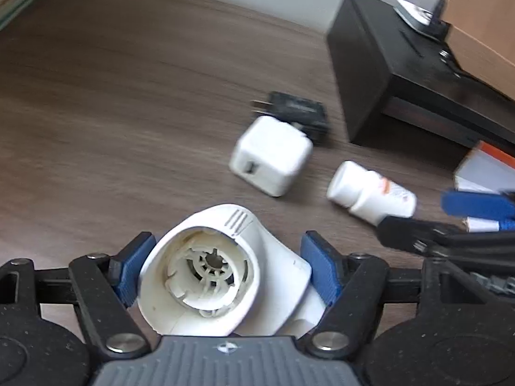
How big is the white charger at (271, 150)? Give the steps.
True size ≈ 4.8 cm
Edge pixels: (251, 183), (289, 124)
Size in pixels = sqrt((289 - 251)^2 + (183 - 124)^2) = 70 px
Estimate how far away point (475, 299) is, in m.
0.067
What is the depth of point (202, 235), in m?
0.116
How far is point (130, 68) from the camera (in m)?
0.278
